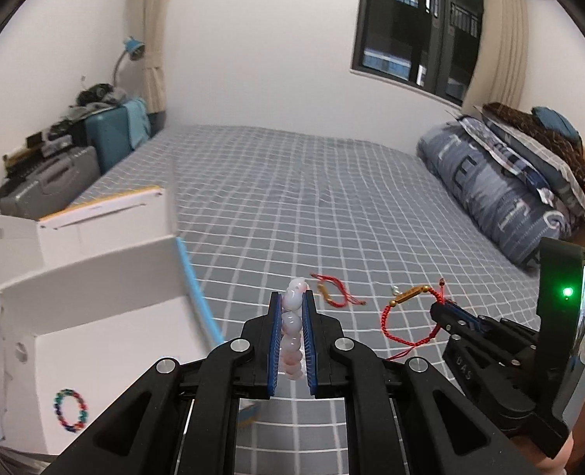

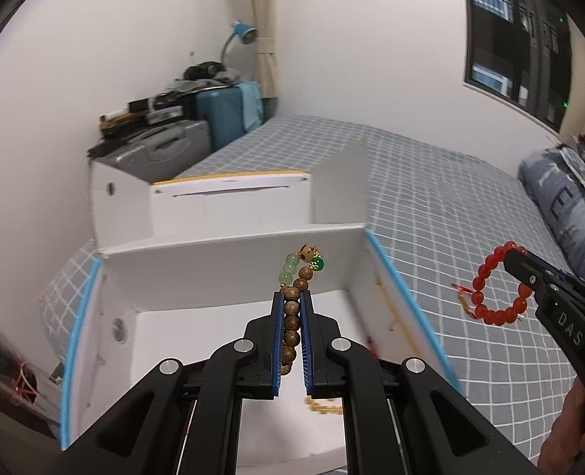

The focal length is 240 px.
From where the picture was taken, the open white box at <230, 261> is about 27.2 centimeters away.
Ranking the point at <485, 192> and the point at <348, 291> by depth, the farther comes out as the point at <485, 192>.
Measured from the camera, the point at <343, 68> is 96.3 centimeters away.
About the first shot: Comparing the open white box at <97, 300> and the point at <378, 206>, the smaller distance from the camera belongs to the open white box at <97, 300>.
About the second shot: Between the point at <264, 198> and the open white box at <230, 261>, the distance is 24.1 centimeters.
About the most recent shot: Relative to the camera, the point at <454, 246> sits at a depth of 48.2 centimeters.
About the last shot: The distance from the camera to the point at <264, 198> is 48.7 centimeters.
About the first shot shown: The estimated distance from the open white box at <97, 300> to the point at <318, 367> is 35.0 centimeters.
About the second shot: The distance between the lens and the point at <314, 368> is 6.7 centimeters.
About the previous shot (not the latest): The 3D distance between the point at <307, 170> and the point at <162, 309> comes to 74.0 centimeters.
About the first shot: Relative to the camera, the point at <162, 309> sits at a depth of 32.1 centimeters.
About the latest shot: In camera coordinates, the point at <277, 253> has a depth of 28.1 centimeters.
